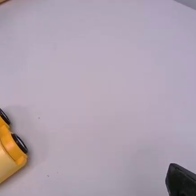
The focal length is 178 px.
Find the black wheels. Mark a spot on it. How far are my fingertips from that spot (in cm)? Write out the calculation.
Where the fingertips would meet: at (80, 175), depth ≈ 9.5 cm
Black wheels: at (19, 142), depth ≈ 19.2 cm
Forward = object depth - fingertip depth = 19.2 - 9.5 = 9.7 cm
Right of the fingertips ≈ -6.6 cm
Down from the fingertips ≈ 0.0 cm
Distance = √(forward² + right² + down²) = √(9.7² + (-6.6)² + 0.0²) = 11.7 cm
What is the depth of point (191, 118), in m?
0.205
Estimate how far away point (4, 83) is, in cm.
26.9
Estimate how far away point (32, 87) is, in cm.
25.8
